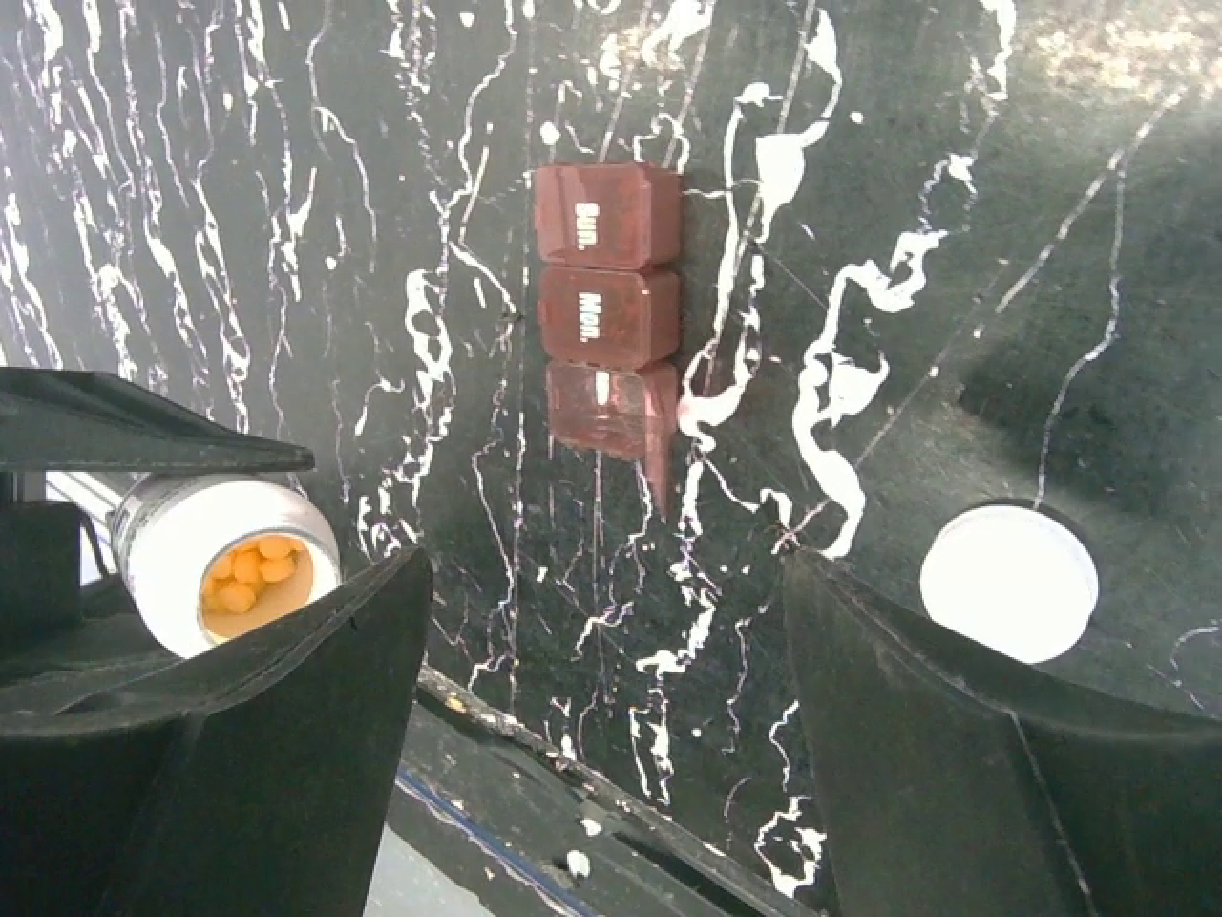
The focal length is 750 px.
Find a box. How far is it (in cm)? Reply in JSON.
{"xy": [608, 287], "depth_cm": 21.6}
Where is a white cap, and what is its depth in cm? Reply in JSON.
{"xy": [1009, 583], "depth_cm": 18.5}
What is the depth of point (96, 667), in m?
0.20
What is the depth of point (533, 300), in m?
0.27
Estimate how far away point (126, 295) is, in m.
0.46
